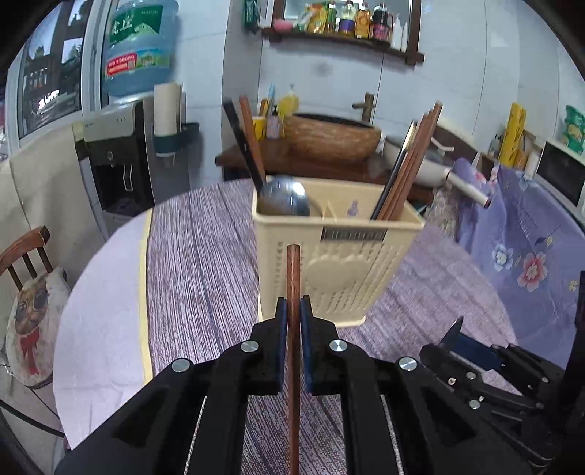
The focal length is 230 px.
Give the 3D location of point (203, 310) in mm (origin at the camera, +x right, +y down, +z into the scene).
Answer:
(-112, 81, 256)

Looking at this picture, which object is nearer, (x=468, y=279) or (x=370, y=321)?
(x=370, y=321)

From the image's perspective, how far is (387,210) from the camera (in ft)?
0.68

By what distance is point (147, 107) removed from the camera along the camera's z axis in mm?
472

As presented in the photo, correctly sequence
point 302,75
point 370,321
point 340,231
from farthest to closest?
point 302,75 → point 370,321 → point 340,231

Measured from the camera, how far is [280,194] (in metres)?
0.16

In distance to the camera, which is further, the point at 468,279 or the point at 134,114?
the point at 134,114

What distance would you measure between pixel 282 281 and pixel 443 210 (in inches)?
30.32

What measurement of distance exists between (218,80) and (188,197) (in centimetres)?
49.5

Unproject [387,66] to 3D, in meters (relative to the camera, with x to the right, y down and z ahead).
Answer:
(0.454, -0.867, 0.752)

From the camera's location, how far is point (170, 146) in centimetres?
57.1

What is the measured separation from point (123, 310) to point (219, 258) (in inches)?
6.52

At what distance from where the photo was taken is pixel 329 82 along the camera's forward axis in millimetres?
867

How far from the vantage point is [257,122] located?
890 millimetres

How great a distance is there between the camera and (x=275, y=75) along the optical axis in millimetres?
877

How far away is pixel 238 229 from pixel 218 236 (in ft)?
0.13

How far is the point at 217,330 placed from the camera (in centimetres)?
23.7

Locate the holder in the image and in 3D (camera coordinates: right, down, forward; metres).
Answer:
[329, 263], at (0.030, 0.014, 0.179)
